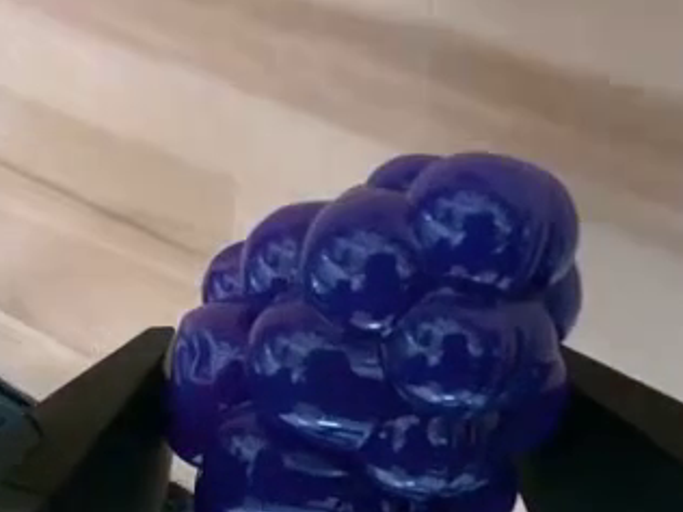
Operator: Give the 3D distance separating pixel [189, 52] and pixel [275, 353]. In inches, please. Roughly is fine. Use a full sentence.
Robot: A straight line from pixel [189, 52] to pixel [275, 353] would be 4 inches long.
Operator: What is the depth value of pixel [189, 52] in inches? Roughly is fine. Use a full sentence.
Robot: Pixel [189, 52] sits 6 inches from the camera.
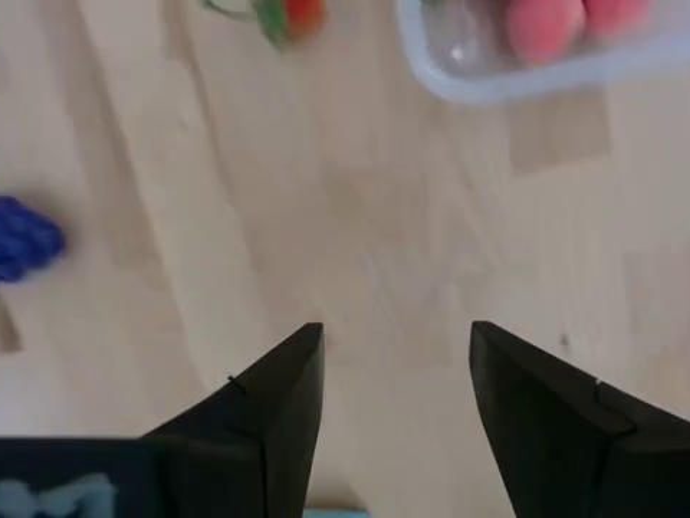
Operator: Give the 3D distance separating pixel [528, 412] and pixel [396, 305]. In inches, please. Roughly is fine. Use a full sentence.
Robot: A straight line from pixel [528, 412] to pixel [396, 305] would be 7 inches long.
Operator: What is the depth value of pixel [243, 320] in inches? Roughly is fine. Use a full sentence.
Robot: Pixel [243, 320] sits 10 inches from the camera.
